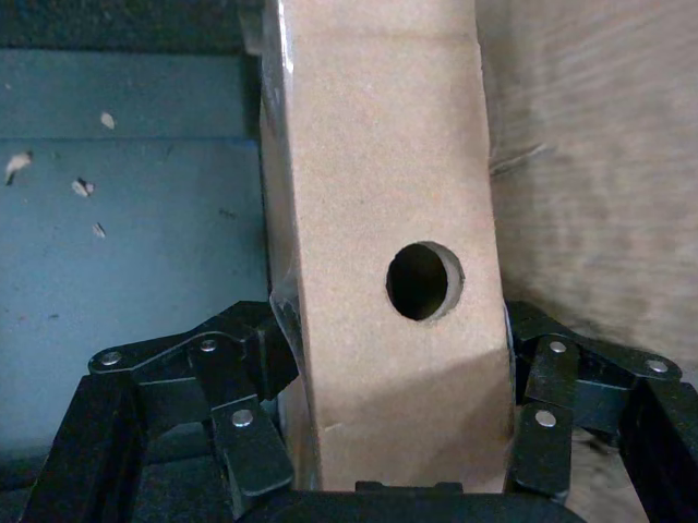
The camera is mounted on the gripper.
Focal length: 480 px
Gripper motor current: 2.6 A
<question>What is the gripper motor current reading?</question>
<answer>The gripper motor current is 2.6 A.</answer>
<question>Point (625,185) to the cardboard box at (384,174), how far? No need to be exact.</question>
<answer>~6 cm</answer>
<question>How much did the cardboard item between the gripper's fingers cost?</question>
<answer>I can't tell its cost from the photo.</answer>
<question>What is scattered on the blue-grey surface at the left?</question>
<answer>It has a few small, pale scraps or flecks scattered on it.</answer>
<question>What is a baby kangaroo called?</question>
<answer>A joey</answer>
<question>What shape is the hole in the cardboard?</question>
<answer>Round</answer>
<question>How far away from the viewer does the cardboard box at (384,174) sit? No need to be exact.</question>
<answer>11 cm from the camera.</answer>
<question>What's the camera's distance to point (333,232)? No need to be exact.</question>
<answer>Close to 11 cm.</answer>
